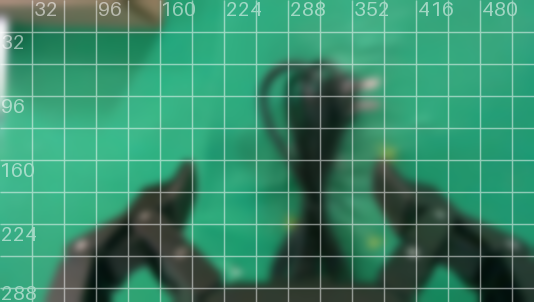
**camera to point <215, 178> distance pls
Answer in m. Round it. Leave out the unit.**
0.26

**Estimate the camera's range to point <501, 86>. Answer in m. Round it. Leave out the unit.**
0.20

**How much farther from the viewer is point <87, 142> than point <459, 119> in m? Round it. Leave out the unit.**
0.09

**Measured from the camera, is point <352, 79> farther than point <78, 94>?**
No

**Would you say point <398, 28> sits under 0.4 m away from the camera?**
Yes

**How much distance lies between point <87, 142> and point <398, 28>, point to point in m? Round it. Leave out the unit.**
0.32

